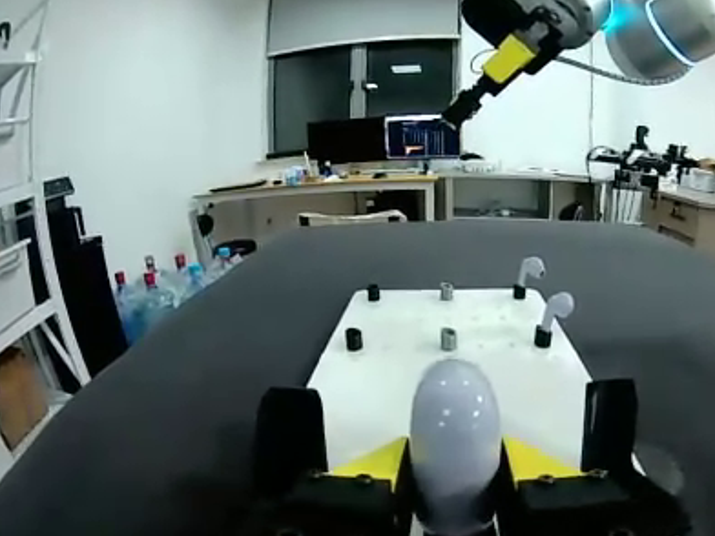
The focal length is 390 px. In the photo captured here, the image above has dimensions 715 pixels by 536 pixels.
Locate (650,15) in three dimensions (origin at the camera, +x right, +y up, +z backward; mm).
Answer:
(307, 311, -275)

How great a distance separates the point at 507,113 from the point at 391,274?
8.717 ft

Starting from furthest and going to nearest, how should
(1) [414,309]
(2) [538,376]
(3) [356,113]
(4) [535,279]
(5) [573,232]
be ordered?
(3) [356,113] → (5) [573,232] → (4) [535,279] → (1) [414,309] → (2) [538,376]

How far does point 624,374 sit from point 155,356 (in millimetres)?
332

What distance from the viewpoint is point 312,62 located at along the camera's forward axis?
2.844 m

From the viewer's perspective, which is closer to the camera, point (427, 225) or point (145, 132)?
point (427, 225)

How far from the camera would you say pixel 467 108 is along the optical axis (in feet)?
1.149

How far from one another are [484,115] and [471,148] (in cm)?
27.5

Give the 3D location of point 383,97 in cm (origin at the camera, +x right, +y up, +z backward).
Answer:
(14.8, 133.1, -280.4)

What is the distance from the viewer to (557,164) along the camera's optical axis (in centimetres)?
252.5

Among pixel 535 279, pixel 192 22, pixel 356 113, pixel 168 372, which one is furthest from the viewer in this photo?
pixel 356 113

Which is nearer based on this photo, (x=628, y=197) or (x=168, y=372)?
(x=168, y=372)

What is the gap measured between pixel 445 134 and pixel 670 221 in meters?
1.579

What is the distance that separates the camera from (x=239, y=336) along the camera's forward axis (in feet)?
0.959

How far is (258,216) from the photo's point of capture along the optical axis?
305.5 centimetres

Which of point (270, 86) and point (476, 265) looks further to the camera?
point (270, 86)

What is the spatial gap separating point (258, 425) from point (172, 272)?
192.7 centimetres

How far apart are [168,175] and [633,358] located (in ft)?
8.556

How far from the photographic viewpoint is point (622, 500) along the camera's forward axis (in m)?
0.056

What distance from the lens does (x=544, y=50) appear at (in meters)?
0.294

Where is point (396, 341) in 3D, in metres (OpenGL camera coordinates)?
(0.025, -0.048, -0.247)

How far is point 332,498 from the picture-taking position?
7.7cm

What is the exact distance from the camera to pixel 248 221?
10.092 feet
